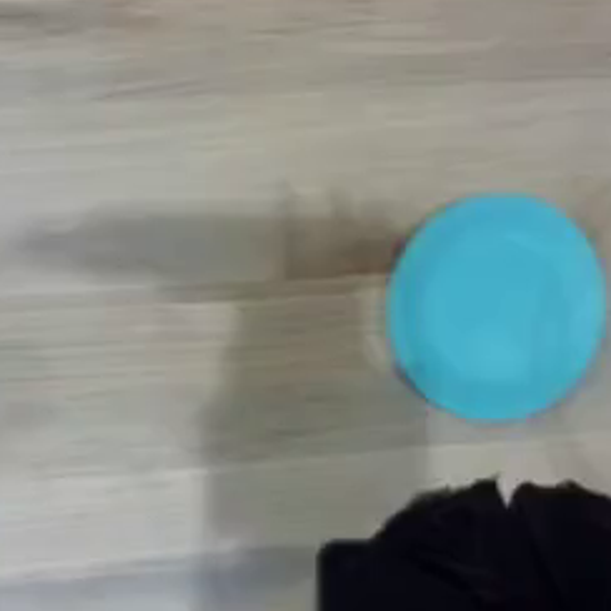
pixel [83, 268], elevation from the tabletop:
0.000m
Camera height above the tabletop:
0.466m
